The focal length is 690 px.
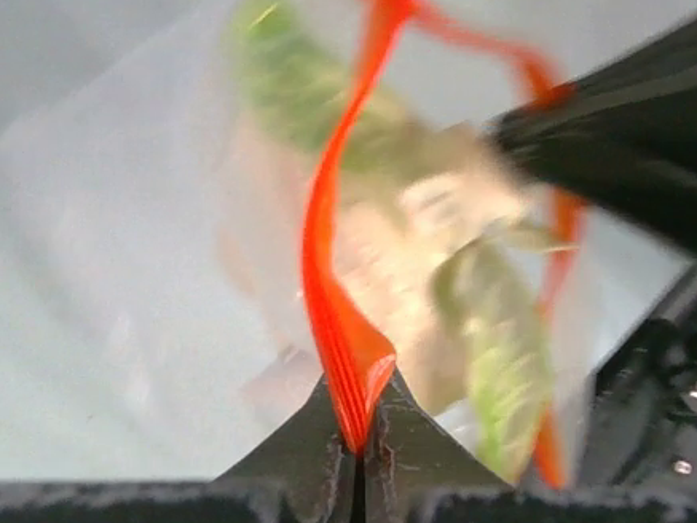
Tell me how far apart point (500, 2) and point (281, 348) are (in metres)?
0.267

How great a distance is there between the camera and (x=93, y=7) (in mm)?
367

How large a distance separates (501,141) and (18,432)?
265mm

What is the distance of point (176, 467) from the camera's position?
0.353m

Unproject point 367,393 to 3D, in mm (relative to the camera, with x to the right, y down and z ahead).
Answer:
(3, 22, 115)

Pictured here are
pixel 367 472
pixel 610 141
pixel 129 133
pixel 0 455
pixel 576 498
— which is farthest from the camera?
pixel 129 133

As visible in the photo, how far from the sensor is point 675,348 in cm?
45.6

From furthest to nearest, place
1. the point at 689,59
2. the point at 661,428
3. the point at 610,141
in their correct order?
the point at 661,428 > the point at 610,141 > the point at 689,59

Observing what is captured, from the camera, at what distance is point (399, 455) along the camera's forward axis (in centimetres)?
8.8

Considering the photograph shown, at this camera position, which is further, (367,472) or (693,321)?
(693,321)

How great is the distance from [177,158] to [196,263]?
0.188 feet

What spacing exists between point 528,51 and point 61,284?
321 mm

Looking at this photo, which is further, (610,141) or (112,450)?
(112,450)

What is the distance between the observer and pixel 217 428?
1.186 ft

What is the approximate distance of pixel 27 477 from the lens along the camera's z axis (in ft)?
1.084

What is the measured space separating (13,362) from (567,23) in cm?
39.8

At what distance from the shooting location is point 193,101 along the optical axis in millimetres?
378

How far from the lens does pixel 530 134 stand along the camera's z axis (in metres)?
0.211

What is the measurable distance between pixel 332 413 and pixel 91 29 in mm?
325

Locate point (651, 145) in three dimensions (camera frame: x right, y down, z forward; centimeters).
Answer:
(8.8, -3.4, 19.7)

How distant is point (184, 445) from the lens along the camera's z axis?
355 millimetres

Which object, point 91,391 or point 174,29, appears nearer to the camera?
point 91,391

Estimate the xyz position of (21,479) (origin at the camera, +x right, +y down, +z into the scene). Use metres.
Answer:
(-0.156, 0.104, 0.330)
